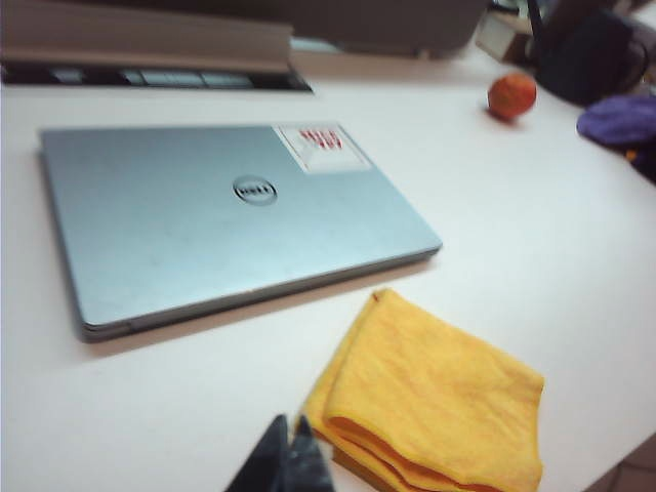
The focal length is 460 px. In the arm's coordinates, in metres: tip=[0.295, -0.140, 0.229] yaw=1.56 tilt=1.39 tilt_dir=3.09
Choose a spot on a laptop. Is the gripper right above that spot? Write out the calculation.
Laptop: at (186, 222)
Spot straight below the gripper: below the image
Gap right in the image ≈ -0.080 m
Gap up in the image ≈ 0.255 m
Image right, in the arm's axes = (cos(yaw), sin(yaw)) = (cos(1.56), sin(1.56)) = (0.011, 1.000)
Image up, in the arm's axes = (-sin(yaw), cos(yaw)) = (-1.000, 0.011)
Move = gap right × image right + gap up × image up = -0.080 × (0.011, 1.000) + 0.255 × (-1.000, 0.011) = (-0.256, -0.077) m
New position = tip + move = (0.295, -0.140) + (-0.256, -0.077) = (0.039, -0.217) m
Distance to move = √((-0.256)² + (-0.077)²) = 0.267 m
Lined up (within 0.02 m)? 0.267 ≥ 0.02, so no
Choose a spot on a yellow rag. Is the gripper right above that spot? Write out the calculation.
Yellow rag: at (422, 407)
Spot straight below the gripper: below the image
Gap right in the image ≈ 0.118 m
Gap up in the image ≈ 0.133 m
Image right, in the arm's axes = (cos(yaw), sin(yaw)) = (cos(1.56), sin(1.56)) = (0.011, 1.000)
Image up, in the arm's axes = (-sin(yaw), cos(yaw)) = (-1.000, 0.011)
Move = gap right × image right + gap up × image up = 0.118 × (0.011, 1.000) + 0.133 × (-1.000, 0.011) = (-0.132, 0.119) m
New position = tip + move = (0.295, -0.140) + (-0.132, 0.119) = (0.163, -0.021) m
Distance to move = √((-0.132)² + 0.119²) = 0.178 m
Lined up (within 0.02 m)? 0.178 ≥ 0.02, so no
